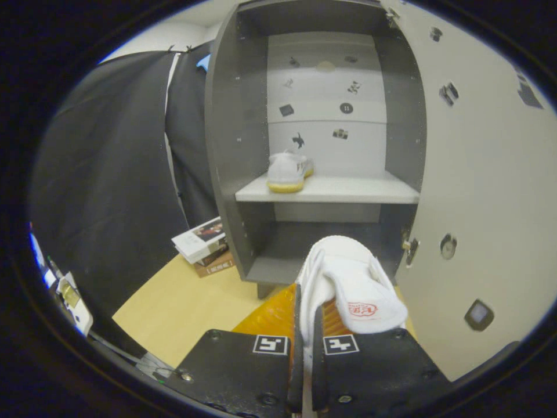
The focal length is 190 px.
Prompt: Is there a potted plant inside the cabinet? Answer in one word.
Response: No

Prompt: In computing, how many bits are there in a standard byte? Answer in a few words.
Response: Eight bits

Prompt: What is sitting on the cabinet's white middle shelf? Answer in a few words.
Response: A white shoe

Prompt: The spot at pixel (314, 114) to the grey shoe cabinet at pixel (234, 145), how far? Reply in plain English.
Response: I'd say 266 mm.

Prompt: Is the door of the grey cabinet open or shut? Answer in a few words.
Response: Open

Prompt: What's the as-the-crow-flies distance from the spot at pixel (187, 291) to the point at pixel (187, 307)? Reply in plain English.
Response: It's about 80 mm.

Prompt: If you measured from the camera, how much farther would the spot at pixel (314, 114) be than the grey shoe cabinet at pixel (234, 145)? Reply in plain English.
Response: Depth difference is 104 mm.

Prompt: the depth at the point at pixel (187, 307)? Reply in plain English.
Response: Roughly 422 mm from the viewpoint.

